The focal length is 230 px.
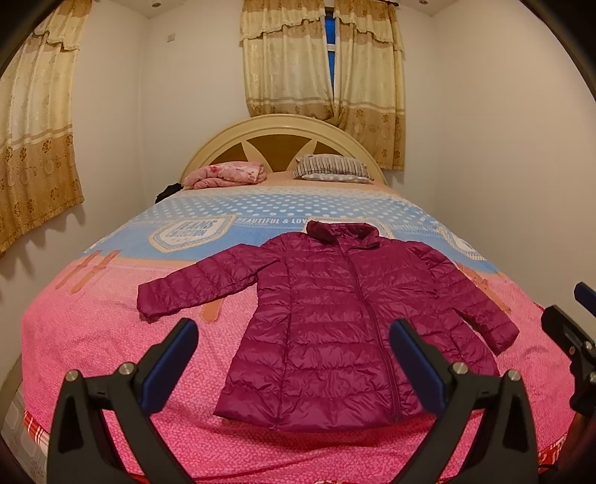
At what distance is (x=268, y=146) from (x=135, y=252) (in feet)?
4.657

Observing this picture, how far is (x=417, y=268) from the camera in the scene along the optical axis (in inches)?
16.98

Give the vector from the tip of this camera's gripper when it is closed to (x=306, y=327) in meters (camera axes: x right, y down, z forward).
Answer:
(0.023, 0.071, 0.185)

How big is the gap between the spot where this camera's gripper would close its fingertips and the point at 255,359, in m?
0.175

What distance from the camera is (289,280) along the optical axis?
1.388 feet

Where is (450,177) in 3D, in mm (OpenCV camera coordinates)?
(1382, -656, 1541)

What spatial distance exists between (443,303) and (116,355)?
59.2cm

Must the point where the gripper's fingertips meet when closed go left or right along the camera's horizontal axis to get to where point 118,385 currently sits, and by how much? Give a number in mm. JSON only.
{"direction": "left", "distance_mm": 58}

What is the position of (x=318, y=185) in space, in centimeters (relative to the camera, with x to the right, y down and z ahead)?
(17.5, -41.8, 137.3)

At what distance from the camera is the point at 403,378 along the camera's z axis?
0.730 feet

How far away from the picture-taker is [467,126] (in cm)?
115.2

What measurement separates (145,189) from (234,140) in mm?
1025

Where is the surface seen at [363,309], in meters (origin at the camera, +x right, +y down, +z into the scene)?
(0.114, 0.089, 0.338)

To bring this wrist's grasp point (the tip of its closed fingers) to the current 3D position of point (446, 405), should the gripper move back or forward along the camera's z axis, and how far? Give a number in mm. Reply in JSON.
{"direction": "back", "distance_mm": 88}

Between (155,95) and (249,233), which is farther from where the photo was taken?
(155,95)

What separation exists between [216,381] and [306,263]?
30.0cm

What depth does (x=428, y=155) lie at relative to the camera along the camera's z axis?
167.0 centimetres

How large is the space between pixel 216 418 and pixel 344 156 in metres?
1.856

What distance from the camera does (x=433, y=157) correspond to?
167.3 centimetres

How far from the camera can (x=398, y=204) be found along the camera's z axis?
1.047 metres

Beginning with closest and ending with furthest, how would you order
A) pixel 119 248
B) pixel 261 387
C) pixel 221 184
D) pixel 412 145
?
1. pixel 261 387
2. pixel 119 248
3. pixel 221 184
4. pixel 412 145

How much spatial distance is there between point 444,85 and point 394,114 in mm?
632

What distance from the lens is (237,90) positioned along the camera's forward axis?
1501 millimetres

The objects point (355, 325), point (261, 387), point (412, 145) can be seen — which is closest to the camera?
point (261, 387)

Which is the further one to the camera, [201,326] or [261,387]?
[201,326]

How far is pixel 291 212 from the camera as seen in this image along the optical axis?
88.5cm

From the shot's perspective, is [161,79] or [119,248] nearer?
[119,248]
